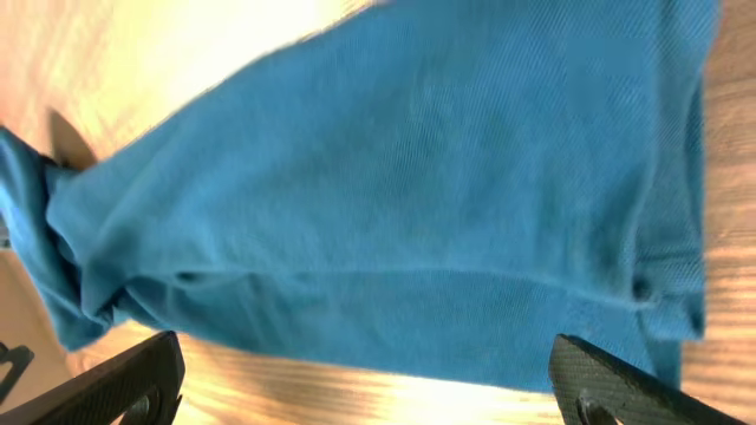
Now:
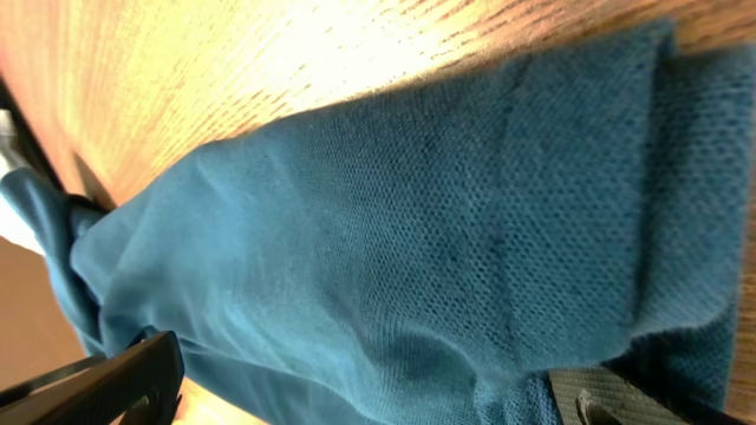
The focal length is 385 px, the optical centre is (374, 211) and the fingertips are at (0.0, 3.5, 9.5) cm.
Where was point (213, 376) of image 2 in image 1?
[209, 321]
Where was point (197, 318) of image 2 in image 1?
[215, 239]
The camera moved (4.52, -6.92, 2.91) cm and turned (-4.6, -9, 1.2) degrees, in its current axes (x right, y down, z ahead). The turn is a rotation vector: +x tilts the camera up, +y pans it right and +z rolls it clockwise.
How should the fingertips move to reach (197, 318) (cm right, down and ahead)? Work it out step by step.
Match in image 1: (215, 239)
Lens distortion: small
Corrected for the turn = (215, 239) rotated by (4.6, 9, -1.2) degrees = (283, 210)
Parallax in y = 210 - 318 = -108 px
Pixels from centre = 210 - 211 = -1 px
Depth = (focal length * move down - pixels from centre * move ahead) / parallax = (385 * (-6.92) - (-1) * 2.91) / (-108) = (-2664.2 - (-2.91)) / (-108) = -2661.29 / (-108) = 24.6 cm
Right of the camera = (x - centre x) * depth / focal length = (197 - 374) * 24.6 / 385 = -11.3 cm
Down from the camera = (y - centre y) * depth / focal length = (318 - 211) * 24.6 / 385 = 6.8 cm
Offset = (right, down, depth) - fingertips = (-11.3, 6.8, 24.6) - (0.0, 3.5, 9.5) = (-11.3, 3.3, 15.1) cm
Would closing now pinch that exact spot? no
